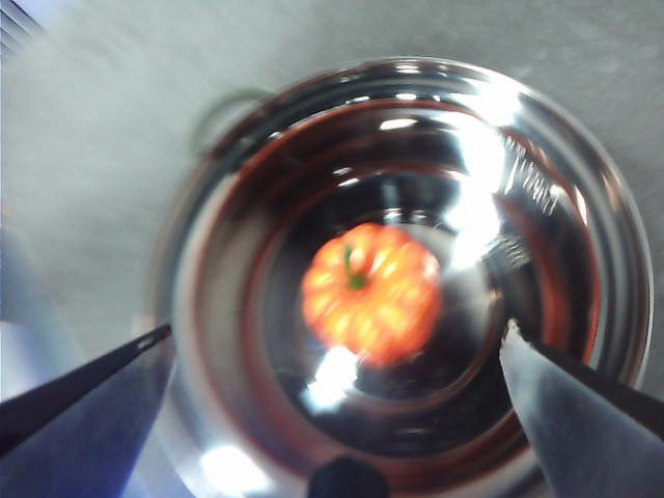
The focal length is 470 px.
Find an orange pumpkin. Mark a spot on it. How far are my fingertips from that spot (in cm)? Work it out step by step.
Where the fingertips would meet: pixel (339, 337), depth ≈ 13.4 cm
Orange pumpkin: pixel (371, 292), depth ≈ 24.9 cm
Ahead = object depth - fingertip depth = 24.9 - 13.4 = 11.5 cm
Right of the fingertips ≈ 1.7 cm
Down from the fingertips ≈ -0.2 cm
Distance = √(ahead² + right² + down²) = √(11.5² + 1.7² + (-0.2)²) = 11.6 cm
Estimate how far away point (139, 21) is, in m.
0.497
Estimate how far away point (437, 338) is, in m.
0.296
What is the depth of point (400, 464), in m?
0.226
